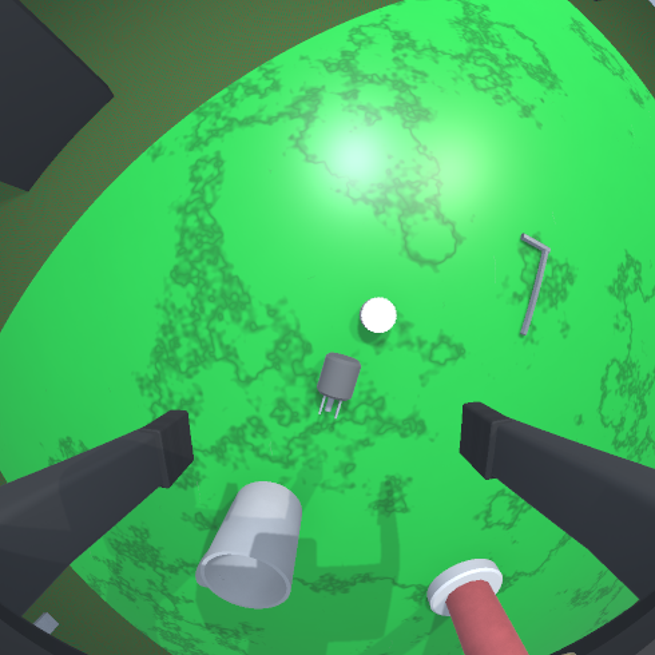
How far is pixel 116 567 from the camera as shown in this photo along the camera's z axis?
11.27 inches

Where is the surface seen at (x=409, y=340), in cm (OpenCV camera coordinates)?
(6.8, 1.1, 26.3)

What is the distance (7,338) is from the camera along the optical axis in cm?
26.9

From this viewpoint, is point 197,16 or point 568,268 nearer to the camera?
point 568,268

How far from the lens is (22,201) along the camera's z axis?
37.43 inches

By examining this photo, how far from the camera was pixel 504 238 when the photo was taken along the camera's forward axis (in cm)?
25.6

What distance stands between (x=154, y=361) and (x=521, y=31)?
58.1 cm

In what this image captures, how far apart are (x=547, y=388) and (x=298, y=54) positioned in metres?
0.42

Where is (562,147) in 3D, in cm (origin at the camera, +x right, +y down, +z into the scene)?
(25.6, -19.0, 24.8)

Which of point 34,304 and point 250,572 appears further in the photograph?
point 34,304

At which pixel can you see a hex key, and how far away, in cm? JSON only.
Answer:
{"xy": [538, 281], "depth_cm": 25.3}

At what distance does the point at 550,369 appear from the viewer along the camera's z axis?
0.863 feet

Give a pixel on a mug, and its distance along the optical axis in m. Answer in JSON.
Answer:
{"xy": [261, 538], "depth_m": 0.193}

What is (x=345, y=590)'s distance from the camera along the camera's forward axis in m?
0.28

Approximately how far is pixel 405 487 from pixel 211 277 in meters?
0.26

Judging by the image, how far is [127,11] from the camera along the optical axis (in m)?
0.88

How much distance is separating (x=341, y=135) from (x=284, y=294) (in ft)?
0.49

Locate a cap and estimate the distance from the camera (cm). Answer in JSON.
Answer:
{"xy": [377, 314], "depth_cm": 24.4}

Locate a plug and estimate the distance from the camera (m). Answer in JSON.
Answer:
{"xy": [337, 380], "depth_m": 0.232}

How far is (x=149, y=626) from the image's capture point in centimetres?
29.5
